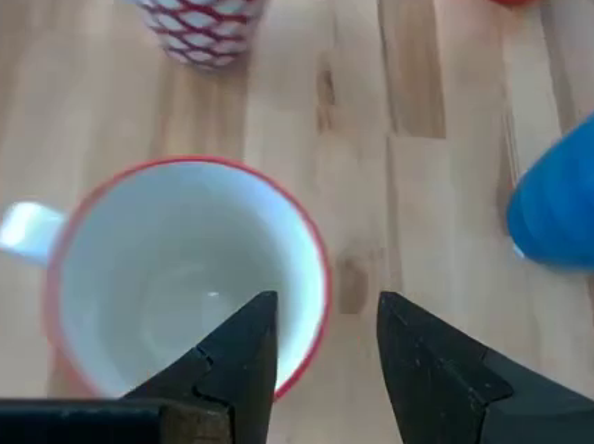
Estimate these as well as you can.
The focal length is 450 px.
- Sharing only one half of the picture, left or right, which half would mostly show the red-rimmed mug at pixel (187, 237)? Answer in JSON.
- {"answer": "left"}
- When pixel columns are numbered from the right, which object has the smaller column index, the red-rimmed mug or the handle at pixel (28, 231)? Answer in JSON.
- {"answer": "the red-rimmed mug"}
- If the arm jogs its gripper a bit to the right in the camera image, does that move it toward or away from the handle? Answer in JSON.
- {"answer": "away from"}
